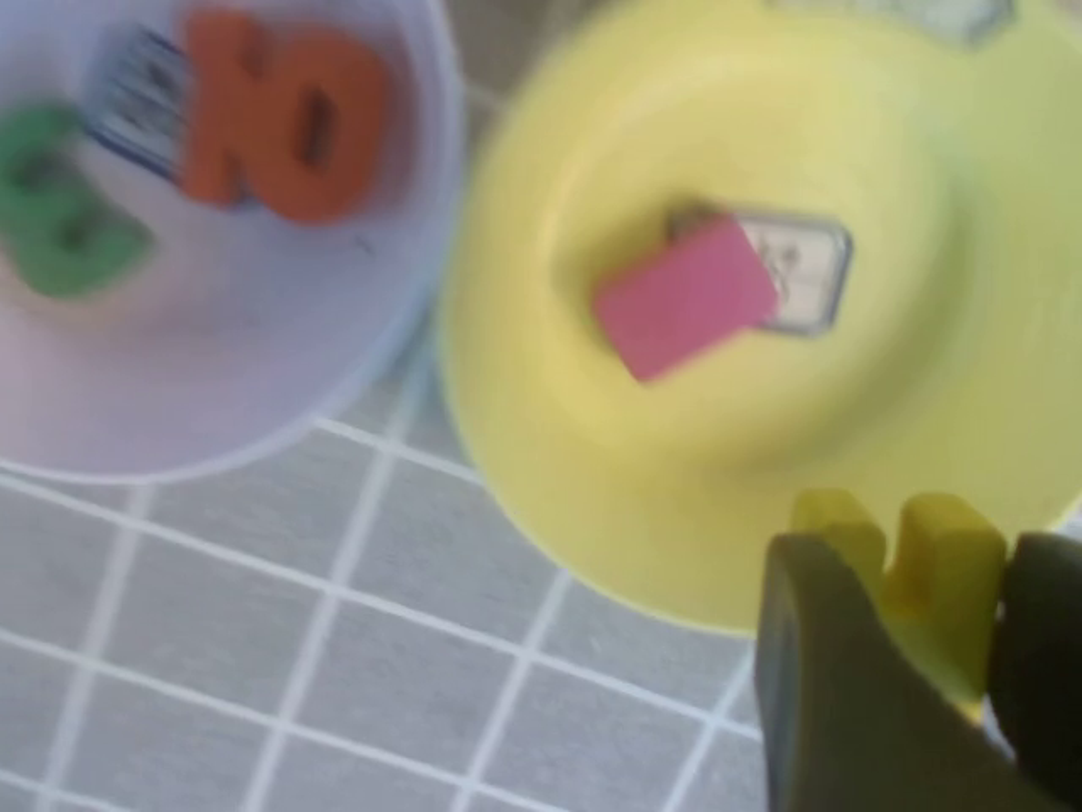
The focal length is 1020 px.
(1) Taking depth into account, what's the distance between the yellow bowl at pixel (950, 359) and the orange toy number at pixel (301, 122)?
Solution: 5.4 in
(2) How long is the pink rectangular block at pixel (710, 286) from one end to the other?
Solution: 1.3 in
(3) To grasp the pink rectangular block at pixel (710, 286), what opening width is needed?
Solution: 0.8 in
